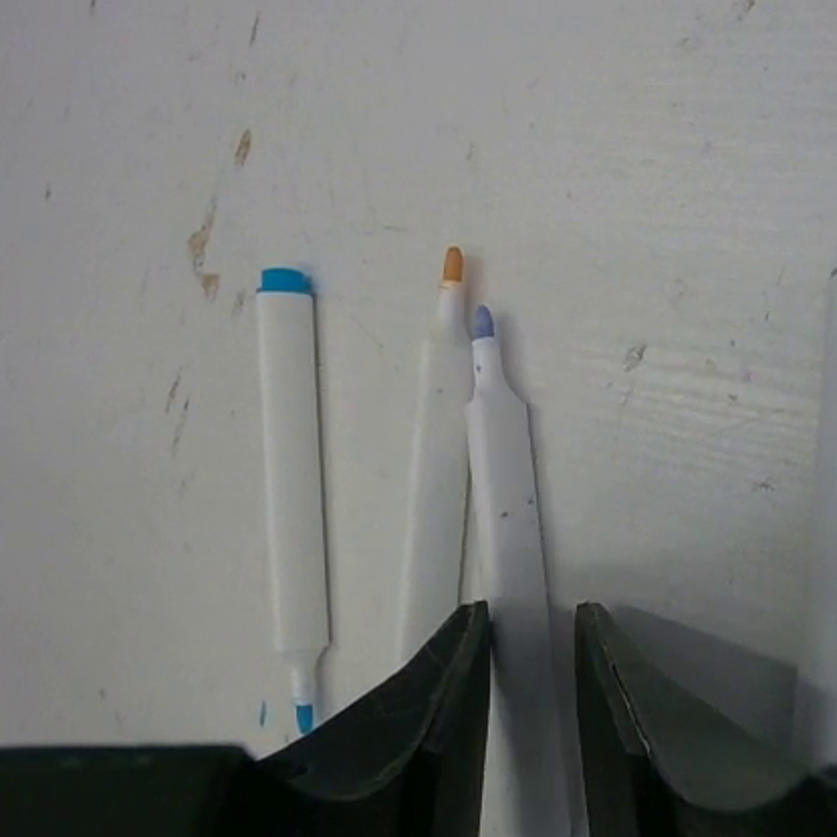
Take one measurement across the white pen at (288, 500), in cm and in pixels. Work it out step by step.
Physical span ≈ 1.3 cm
Endpoints: (268, 502), (322, 499)
Span in pixels = √((322 - 268)² + (502 - 499)²) = 54 px
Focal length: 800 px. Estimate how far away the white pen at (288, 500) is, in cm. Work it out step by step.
Depth = focal length × physical span / span in pixels = 800 × 1.3 / 54 = 19.3 cm
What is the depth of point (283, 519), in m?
0.189
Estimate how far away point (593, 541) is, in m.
0.153
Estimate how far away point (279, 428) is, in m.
0.189
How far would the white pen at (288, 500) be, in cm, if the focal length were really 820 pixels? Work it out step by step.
Depth = focal length × physical span / span in pixels = 820 × 1.3 / 54 = 19.7 cm
